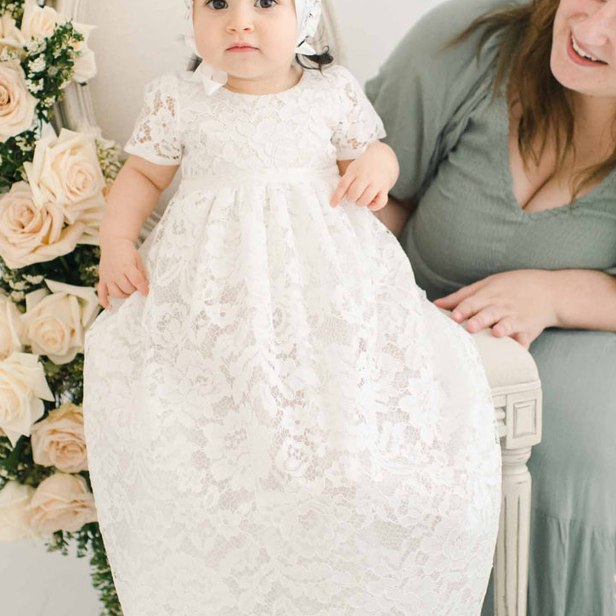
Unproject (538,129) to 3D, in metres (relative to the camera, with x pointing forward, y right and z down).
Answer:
(1.56, 0.35, -0.27)

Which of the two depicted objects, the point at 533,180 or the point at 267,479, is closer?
the point at 267,479

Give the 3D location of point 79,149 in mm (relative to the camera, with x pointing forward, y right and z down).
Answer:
(1378, -312, -217)

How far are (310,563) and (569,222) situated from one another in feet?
2.32

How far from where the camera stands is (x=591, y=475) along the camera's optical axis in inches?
57.6

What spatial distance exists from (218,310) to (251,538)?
0.92 feet

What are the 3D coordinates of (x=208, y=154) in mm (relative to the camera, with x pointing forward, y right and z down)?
(1318, -130, -200)

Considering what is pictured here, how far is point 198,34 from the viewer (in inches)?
49.7

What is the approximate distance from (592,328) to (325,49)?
0.58 meters

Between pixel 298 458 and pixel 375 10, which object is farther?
pixel 375 10

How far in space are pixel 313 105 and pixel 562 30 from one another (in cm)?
38

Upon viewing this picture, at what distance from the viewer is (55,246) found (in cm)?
138

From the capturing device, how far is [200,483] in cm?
114

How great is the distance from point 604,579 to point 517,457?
268 millimetres

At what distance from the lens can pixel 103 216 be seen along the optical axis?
4.62ft

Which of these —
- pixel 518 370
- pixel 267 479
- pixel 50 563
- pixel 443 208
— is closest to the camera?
pixel 267 479

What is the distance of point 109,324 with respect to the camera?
1.31m

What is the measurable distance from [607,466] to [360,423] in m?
0.50

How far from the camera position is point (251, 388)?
3.79ft

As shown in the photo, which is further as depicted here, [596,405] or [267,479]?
[596,405]

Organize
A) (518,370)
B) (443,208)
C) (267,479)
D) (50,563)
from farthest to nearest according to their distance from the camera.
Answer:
(50,563)
(443,208)
(518,370)
(267,479)

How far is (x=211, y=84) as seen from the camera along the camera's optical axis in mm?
1303

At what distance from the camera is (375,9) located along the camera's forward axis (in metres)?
1.95
